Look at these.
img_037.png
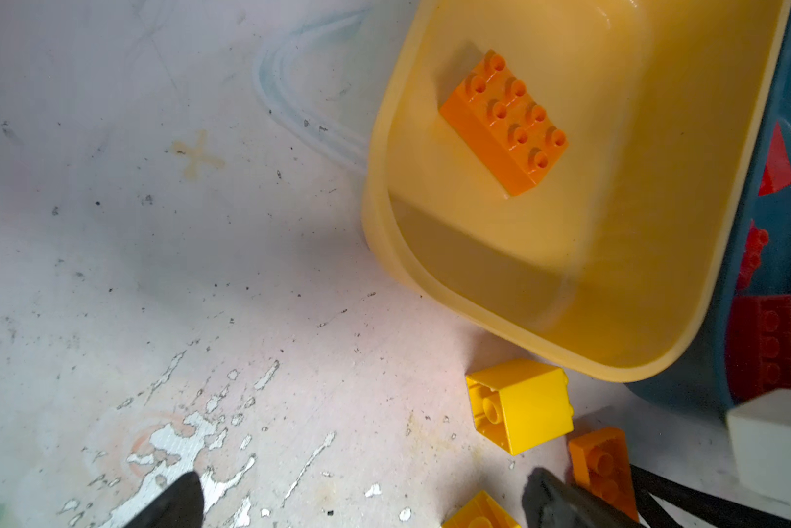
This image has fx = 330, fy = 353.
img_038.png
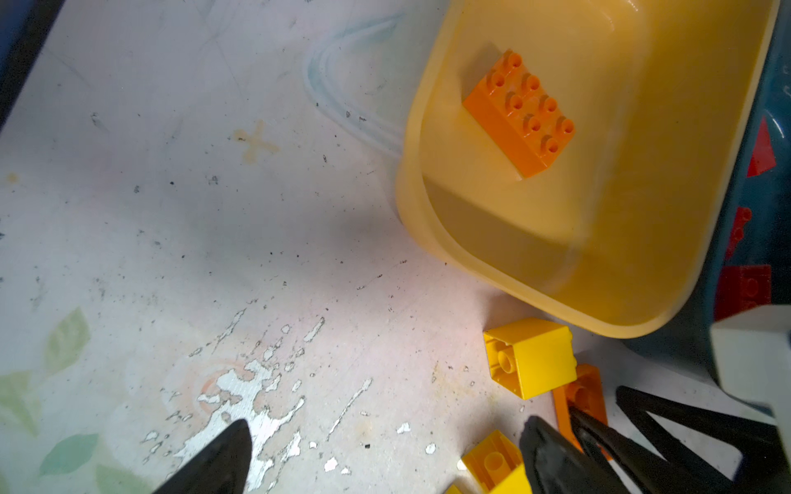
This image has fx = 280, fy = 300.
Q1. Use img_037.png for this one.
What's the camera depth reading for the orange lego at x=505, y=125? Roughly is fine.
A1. 17 cm.

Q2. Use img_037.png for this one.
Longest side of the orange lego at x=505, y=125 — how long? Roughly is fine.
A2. 6 cm.

